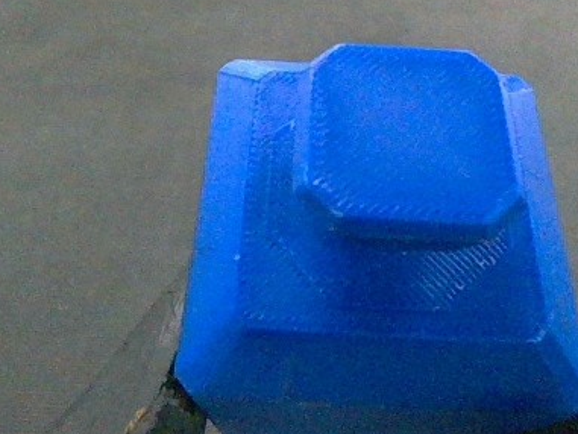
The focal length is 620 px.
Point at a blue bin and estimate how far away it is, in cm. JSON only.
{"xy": [378, 304], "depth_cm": 6.4}
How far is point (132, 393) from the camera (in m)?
0.067
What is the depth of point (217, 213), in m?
0.070
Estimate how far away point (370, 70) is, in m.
0.072
